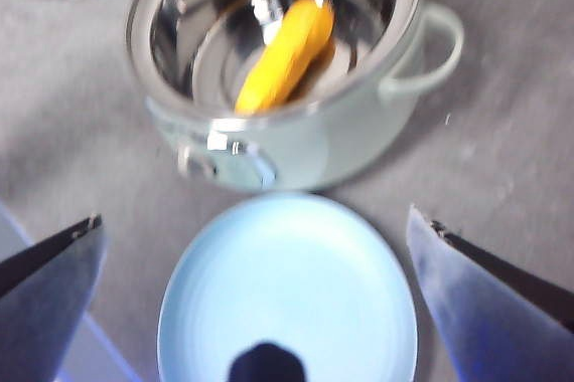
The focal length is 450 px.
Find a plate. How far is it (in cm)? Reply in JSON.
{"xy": [287, 293], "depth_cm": 37.2}
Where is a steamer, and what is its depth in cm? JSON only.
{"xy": [332, 142], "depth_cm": 33.2}
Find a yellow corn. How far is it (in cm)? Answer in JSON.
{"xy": [284, 52], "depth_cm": 38.6}
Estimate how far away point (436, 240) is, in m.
0.116
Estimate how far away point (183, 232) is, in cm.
43.0
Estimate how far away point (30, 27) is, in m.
0.642
